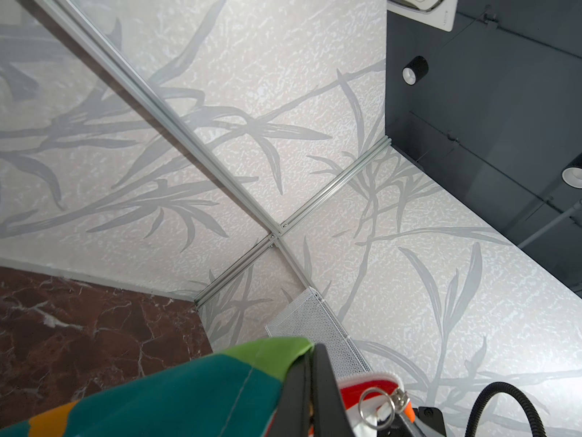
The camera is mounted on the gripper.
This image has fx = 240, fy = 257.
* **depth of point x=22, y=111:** 39 centimeters
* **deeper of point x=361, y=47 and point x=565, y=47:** Point x=565, y=47
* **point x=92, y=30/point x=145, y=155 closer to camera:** Point x=92, y=30
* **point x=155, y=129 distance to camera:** 51 centimeters
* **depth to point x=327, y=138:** 79 centimeters
